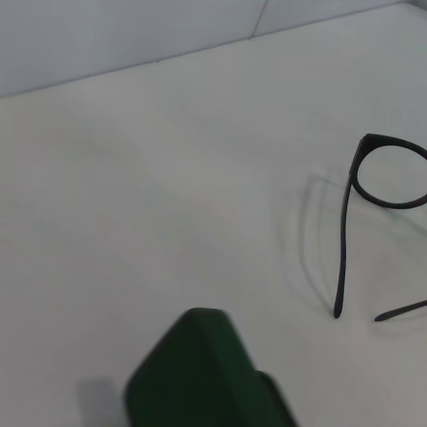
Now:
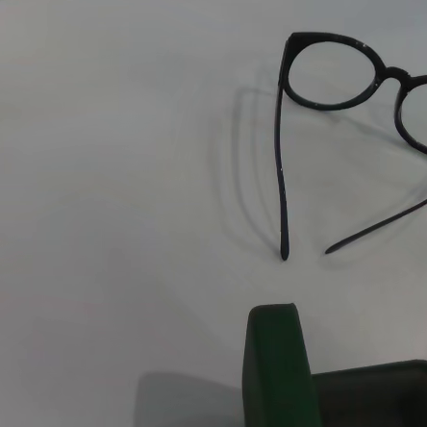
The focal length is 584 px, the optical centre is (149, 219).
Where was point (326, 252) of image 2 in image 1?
[375, 320]
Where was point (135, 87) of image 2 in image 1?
[222, 156]
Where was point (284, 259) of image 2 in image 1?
[336, 317]
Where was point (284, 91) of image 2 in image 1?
[352, 184]
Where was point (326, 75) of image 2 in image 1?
[390, 179]
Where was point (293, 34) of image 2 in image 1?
[367, 134]
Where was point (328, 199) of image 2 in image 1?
[381, 278]
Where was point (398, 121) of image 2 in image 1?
out of view
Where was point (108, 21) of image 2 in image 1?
[206, 103]
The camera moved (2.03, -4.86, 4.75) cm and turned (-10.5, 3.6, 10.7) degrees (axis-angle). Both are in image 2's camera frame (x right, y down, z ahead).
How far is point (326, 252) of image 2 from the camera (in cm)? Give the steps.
Match in image 1: (375, 320)
Lens distortion: small
Corrected for the turn = (375, 320) rotated by (10.5, -3.6, -10.7) degrees = (337, 173)
Shift in y = 173 - 252 = -79 px
Pixels from centre = 173 - 219 = -46 px
Depth = (focal length * move down - pixels from centre * move ahead) / shift = (584 * (-4.86) - (-46) * 4.75) / (-79) = (-2838.24 - (-218.5)) / (-79) = -2619.74 / (-79) = 33.2 cm
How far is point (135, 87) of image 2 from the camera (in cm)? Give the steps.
Match in image 1: (222, 156)
Lens distortion: small
Corrected for the turn = (222, 156) rotated by (10.5, -3.6, -10.7) degrees = (164, 36)
Shift in y = 36 - 87 = -51 px
Pixels from centre = 36 - 219 = -183 px
Depth = (focal length * move down - pixels from centre * move ahead) / shift = (584 * (-4.86) - (-183) * 4.75) / (-51) = (-2838.24 - (-869.25)) / (-51) = -1968.99 / (-51) = 38.6 cm
